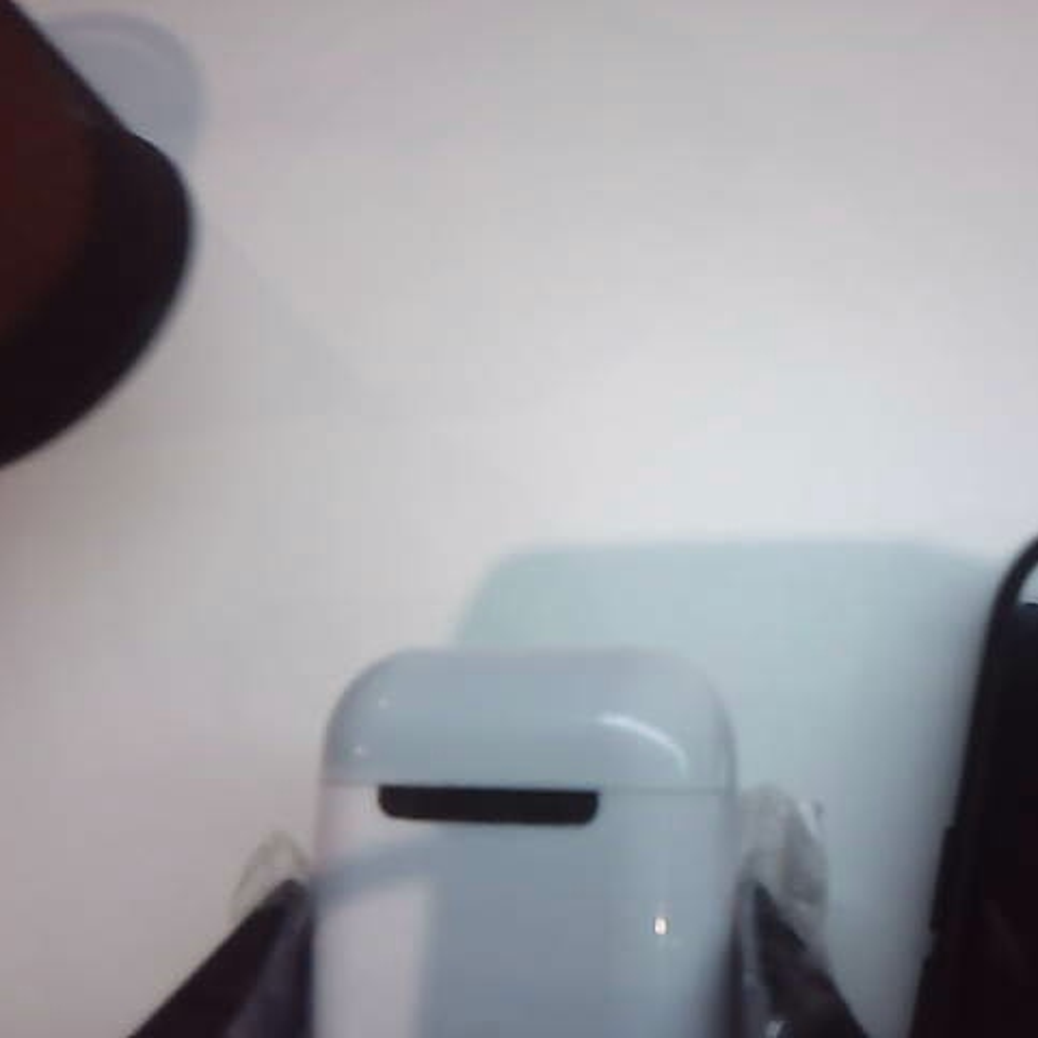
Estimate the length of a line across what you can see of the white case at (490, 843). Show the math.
Physical size ~ 3.9 cm
Endpoints: (316, 843), (738, 843)
Apparent size = 738 - 316 = 422 px
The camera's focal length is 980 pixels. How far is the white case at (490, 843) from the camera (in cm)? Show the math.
Distance from the camera = focal length * physical size / apparent size = 980 * 3.9 / 422 = 9.1 cm
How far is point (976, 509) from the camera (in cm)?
14.3
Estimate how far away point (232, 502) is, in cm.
17.3
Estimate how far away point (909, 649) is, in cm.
13.7
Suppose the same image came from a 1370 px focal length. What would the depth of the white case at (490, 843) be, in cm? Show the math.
Distance from the camera = focal length * physical size / apparent size = 1370 * 3.9 / 422 = 12.7 cm
